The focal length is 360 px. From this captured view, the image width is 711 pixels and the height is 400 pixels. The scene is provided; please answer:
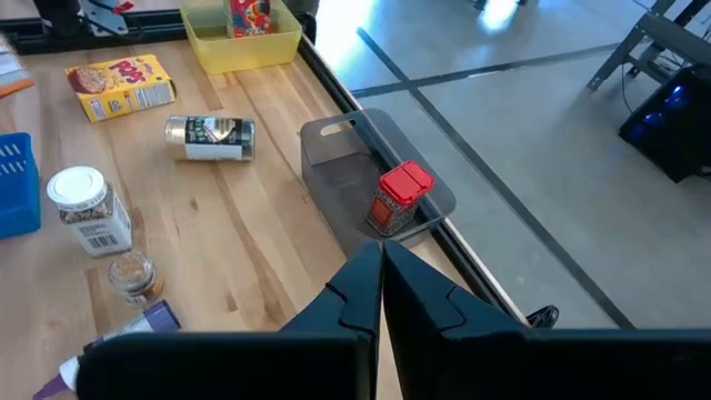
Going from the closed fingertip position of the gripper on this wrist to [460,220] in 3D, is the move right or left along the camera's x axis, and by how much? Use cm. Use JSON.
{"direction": "right", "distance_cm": 47.6}

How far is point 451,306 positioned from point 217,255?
1.351ft

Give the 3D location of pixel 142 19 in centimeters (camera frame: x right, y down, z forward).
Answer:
(-38.2, -32.5, 64.9)

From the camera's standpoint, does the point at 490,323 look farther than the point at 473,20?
No

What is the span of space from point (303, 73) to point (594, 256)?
65.30 inches

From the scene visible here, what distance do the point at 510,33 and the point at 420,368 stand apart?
11.097 ft

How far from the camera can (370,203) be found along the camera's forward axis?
525 millimetres

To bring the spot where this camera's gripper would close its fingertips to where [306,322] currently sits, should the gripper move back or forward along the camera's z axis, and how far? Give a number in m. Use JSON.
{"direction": "back", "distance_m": 0.049}

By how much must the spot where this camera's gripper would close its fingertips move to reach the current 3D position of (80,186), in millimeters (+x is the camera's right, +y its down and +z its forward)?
(-264, -31, 224)

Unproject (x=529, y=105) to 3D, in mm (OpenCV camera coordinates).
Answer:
(1134, -608, 2331)

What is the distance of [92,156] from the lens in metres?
0.48

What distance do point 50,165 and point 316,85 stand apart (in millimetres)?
413

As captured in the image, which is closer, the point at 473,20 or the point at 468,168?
the point at 468,168

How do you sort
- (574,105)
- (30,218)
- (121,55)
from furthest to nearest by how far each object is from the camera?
1. (574,105)
2. (121,55)
3. (30,218)

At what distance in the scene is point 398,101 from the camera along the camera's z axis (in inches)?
82.21

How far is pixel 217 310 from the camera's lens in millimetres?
395

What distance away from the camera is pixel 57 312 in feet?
1.19

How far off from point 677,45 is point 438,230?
2.53 metres

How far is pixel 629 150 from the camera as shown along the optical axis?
2240mm

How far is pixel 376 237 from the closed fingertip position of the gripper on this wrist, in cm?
38.5

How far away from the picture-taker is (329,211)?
0.46 meters

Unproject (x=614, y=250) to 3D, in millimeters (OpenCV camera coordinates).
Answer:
(1253, 247, 1723)

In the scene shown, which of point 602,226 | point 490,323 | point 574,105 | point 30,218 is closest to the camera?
point 490,323

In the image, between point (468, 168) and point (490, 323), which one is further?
point (468, 168)

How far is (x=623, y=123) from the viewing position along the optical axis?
7.524 feet

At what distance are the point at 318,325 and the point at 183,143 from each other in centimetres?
46.9

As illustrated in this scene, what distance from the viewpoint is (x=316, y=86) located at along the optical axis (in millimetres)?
661
